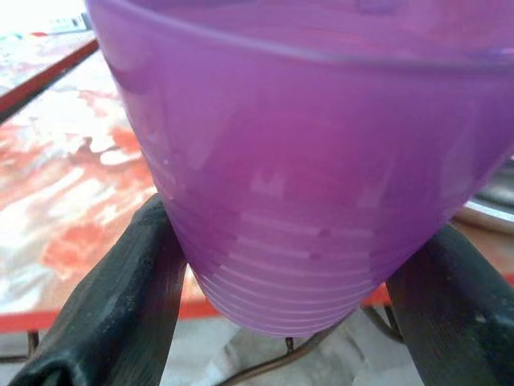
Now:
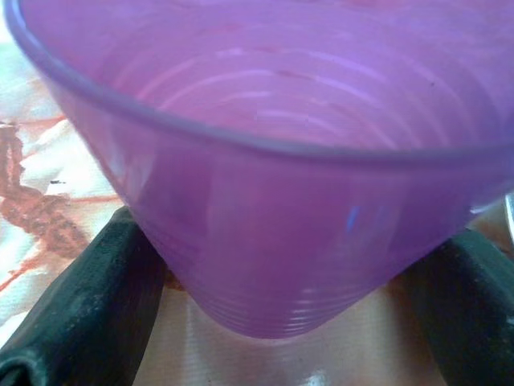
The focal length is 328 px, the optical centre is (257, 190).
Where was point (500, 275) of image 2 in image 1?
on the gripper
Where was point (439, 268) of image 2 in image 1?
on the gripper
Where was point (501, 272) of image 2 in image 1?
on the gripper
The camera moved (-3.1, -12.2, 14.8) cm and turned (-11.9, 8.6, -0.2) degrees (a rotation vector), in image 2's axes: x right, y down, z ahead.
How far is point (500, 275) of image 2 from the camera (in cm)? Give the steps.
Match in image 1: it moves with the camera, so can't triangulate
Depth ≈ 6.2 cm
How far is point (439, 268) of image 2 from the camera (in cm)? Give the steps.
Match in image 1: it moves with the camera, so can't triangulate
Depth ≈ 7.0 cm
